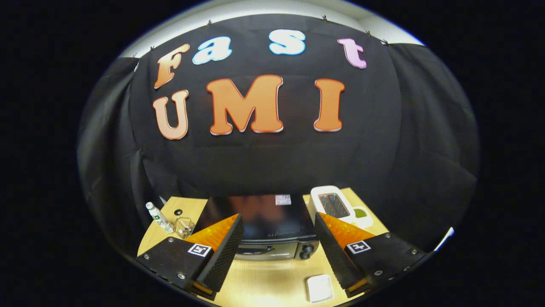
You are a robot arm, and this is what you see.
### In this image, which is closer: the surface at 268,204 or the surface at 338,252? Tell me briefly.
The surface at 338,252, by the look of it.

### quick check: the surface at 231,146 or the surface at 240,194 closer to cam? Tell me briefly.
the surface at 231,146

### Camera distance of the surface at 333,227? Tell me briefly.
Estimated at 10.4 cm.

